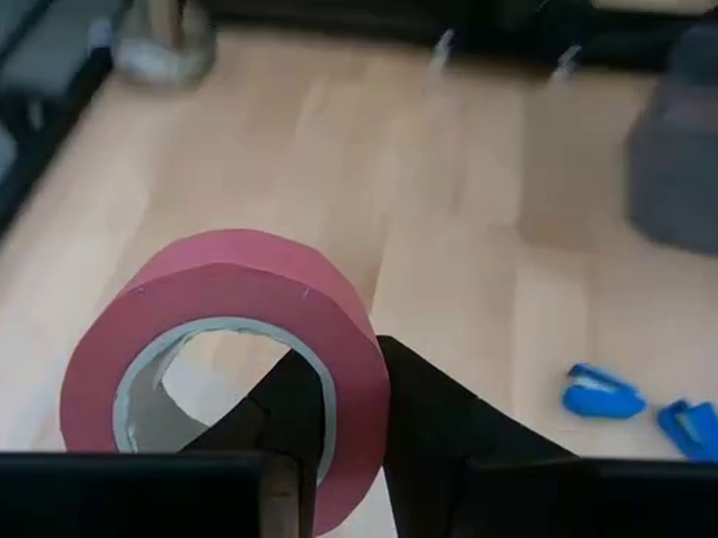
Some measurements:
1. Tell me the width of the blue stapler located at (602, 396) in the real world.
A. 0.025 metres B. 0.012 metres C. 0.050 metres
A.
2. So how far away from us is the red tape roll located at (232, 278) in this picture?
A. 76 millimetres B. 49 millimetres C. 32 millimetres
A.
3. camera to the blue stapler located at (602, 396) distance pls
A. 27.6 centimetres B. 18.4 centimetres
A.
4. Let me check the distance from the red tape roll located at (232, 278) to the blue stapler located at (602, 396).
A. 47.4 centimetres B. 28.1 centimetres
B.
